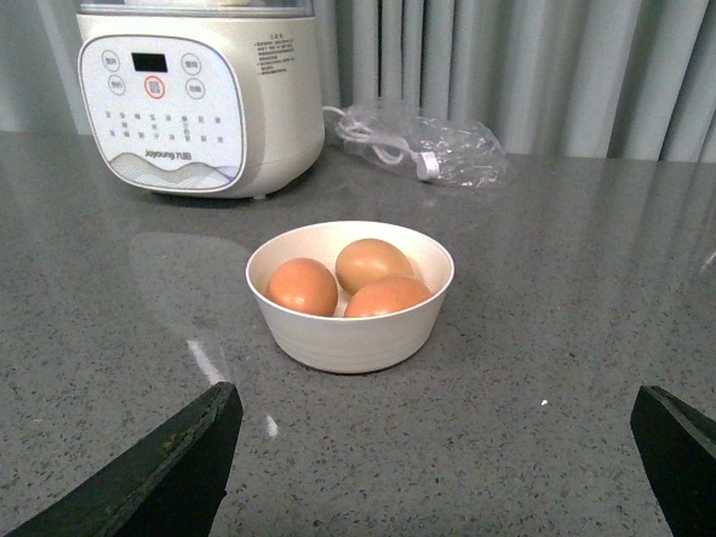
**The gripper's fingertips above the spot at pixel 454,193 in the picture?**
Nope.

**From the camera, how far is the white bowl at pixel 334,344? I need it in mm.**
247 millimeters.

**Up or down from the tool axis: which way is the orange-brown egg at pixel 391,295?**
Down.

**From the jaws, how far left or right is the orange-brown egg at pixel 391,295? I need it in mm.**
Left: 7 millimeters.

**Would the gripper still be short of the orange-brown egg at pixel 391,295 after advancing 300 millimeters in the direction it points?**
Nope.

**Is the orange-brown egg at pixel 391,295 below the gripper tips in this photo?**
Nope.

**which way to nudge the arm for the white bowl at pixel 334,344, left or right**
Left.

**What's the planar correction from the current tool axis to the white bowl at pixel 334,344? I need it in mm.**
Left: 36 millimeters / down: 78 millimeters.

